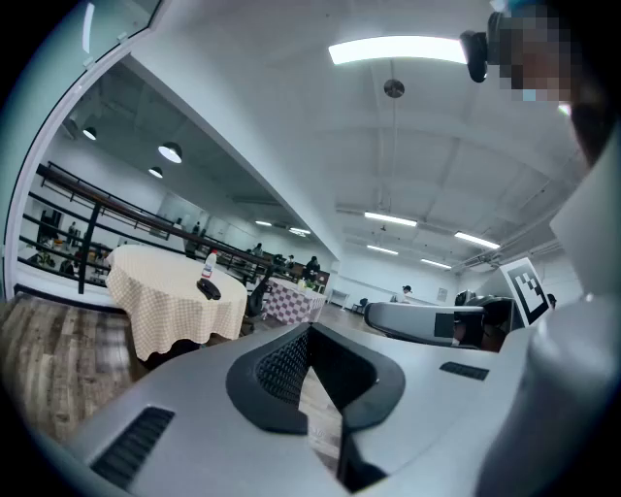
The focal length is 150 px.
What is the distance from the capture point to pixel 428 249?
491.7cm

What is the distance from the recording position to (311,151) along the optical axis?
2.951m

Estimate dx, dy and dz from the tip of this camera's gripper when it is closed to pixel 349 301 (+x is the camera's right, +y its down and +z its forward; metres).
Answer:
(1.799, 2.298, 6.168)

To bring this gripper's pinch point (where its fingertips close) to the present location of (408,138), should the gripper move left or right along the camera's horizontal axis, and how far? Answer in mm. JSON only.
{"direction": "right", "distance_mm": 1742}

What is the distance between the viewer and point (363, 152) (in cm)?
268.2

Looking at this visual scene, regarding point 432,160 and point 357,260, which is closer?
point 432,160

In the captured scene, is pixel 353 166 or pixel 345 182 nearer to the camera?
pixel 353 166

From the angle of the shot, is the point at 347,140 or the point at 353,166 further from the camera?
the point at 353,166

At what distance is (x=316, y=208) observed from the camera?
149.43 inches

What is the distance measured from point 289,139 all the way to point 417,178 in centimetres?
280.7

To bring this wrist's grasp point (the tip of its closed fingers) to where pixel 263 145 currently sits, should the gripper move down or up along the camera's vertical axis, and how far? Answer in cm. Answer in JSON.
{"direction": "up", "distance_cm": 161.0}

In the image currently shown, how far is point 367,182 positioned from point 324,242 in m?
2.246

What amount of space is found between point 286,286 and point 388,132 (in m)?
3.195

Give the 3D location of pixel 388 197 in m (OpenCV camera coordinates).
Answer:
(2.160, -1.423, 3.610)

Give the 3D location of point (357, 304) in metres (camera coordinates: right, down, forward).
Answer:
(2.136, 2.459, 6.147)

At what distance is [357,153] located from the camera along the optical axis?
2751 mm

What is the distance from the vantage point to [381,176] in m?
3.050

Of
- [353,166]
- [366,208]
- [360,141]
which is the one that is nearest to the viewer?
[360,141]

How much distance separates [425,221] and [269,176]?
4391mm

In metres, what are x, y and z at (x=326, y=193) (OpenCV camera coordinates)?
(0.490, -1.628, 4.099)

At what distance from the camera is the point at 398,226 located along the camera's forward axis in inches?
175.64

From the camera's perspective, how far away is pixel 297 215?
10.188 ft

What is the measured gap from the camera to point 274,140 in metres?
1.999

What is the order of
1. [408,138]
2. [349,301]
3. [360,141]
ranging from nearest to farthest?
1. [408,138]
2. [360,141]
3. [349,301]

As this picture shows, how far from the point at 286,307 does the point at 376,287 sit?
5.306m

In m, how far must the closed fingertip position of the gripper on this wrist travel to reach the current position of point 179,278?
0.987

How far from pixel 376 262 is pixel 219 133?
6757mm
